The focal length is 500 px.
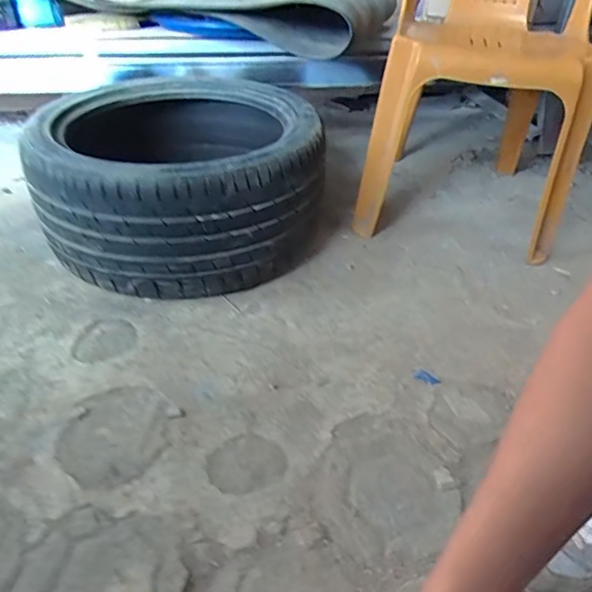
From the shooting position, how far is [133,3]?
141.3cm

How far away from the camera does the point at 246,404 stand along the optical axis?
78.1 centimetres

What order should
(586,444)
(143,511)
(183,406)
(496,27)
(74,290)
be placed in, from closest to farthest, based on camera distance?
1. (586,444)
2. (143,511)
3. (183,406)
4. (74,290)
5. (496,27)

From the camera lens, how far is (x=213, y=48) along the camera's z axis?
1310 mm

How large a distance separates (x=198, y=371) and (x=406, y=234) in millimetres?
635

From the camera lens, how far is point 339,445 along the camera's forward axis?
735 mm

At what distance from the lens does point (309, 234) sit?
3.531 ft

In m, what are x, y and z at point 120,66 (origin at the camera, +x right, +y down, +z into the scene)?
(-0.440, -0.575, 1.253)

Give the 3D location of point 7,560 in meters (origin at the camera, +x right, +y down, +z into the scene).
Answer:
(-0.332, 0.304, 0.575)

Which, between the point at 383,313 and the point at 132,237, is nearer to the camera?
the point at 132,237

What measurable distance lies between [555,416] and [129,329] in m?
0.77

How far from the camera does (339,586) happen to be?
576 millimetres

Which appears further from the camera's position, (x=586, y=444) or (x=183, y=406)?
(x=183, y=406)

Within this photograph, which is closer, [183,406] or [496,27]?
[183,406]

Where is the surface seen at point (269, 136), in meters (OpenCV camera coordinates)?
(-0.072, -0.435, 1.359)

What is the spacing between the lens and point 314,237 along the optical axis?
1106 millimetres

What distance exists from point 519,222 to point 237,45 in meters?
0.85

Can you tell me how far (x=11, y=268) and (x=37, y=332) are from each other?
233 millimetres

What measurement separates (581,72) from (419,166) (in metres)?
0.56

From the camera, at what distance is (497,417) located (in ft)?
2.54

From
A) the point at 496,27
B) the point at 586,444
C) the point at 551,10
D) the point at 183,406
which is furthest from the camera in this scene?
the point at 551,10

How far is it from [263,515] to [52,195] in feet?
2.11

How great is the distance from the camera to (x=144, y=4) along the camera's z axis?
137.6 cm
